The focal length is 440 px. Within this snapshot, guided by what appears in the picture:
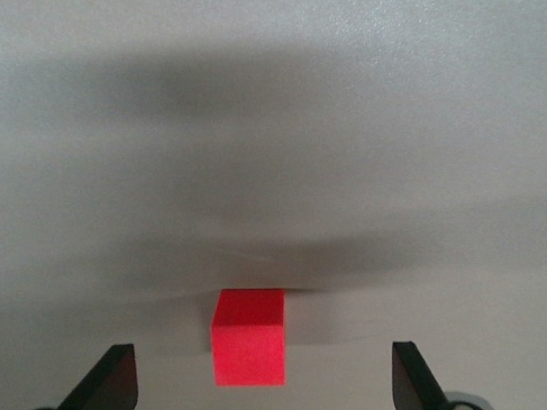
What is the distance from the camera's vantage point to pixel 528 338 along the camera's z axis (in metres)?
0.24

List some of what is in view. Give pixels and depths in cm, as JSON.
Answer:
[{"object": "red cube", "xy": [248, 339], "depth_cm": 21.1}]

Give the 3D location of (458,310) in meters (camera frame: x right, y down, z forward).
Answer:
(0.104, 0.059, 0.239)

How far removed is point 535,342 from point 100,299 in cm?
24.7

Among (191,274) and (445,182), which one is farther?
(191,274)

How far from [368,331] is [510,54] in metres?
0.16

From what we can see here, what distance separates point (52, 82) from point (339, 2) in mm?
138

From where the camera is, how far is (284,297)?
24.0 cm

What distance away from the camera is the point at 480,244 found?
22.5 centimetres

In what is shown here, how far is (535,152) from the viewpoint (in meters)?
0.21

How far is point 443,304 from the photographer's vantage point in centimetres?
23.8

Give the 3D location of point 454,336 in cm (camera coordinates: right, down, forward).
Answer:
(10.3, 7.5, 24.5)

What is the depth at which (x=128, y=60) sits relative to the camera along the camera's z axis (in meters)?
0.20

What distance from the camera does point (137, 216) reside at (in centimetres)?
22.7

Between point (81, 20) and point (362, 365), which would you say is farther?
point (362, 365)

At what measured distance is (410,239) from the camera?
226 mm

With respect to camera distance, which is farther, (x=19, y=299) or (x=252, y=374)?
(x=19, y=299)

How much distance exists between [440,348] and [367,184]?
0.11 meters
